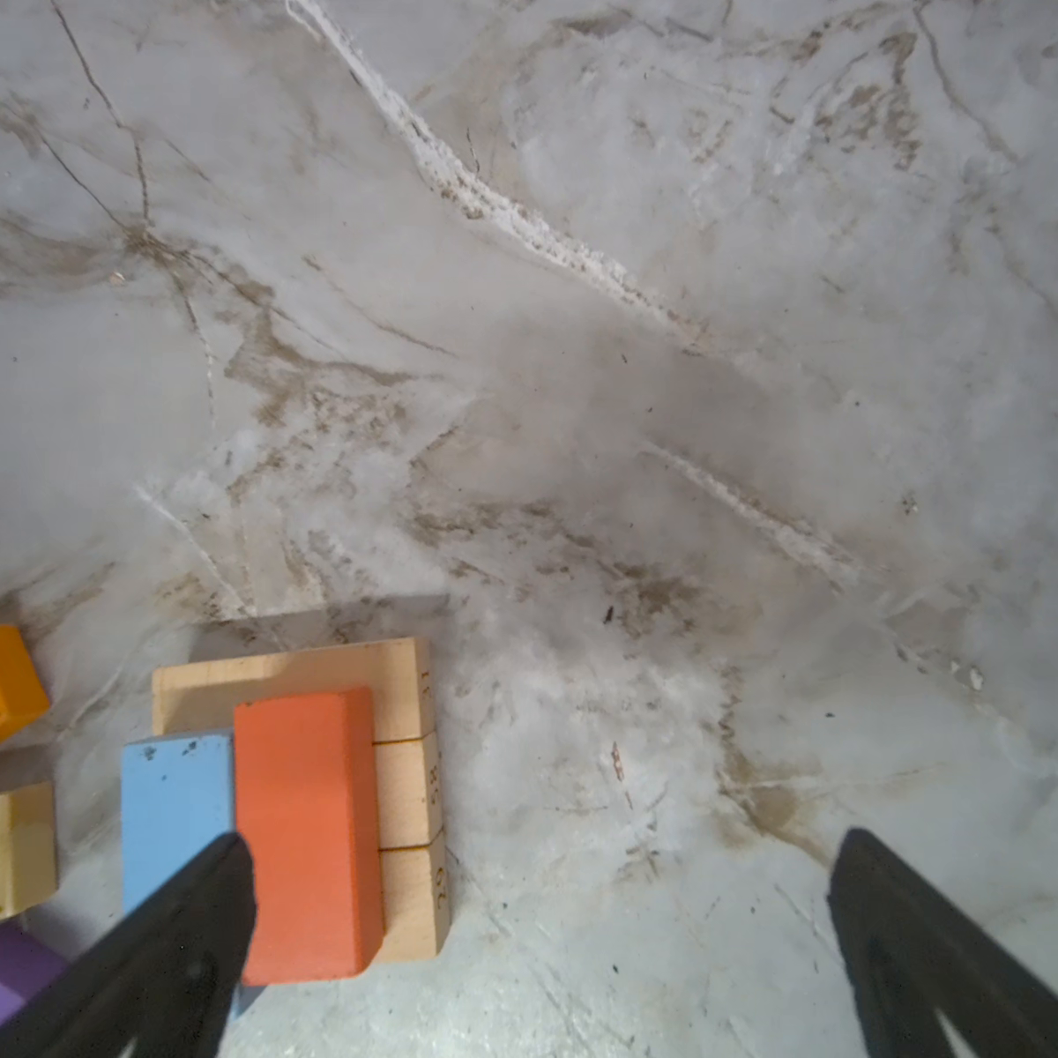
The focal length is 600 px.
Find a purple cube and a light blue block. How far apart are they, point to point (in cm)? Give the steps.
Purple cube: pixel (2, 967), depth: about 15.9 cm
Light blue block: pixel (178, 773), depth: about 14.6 cm
Difference in the image plane: about 7.8 cm
Depth difference = 15.9 - 14.6 = 1.3 cm
Distance = sqrt(difference in the image plane^2 + depth difference^2) = sqrt(7.8^2 + 1.3^2) = 7.9 cm
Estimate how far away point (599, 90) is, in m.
0.19
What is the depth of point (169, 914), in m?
0.07
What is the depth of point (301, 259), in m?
0.19
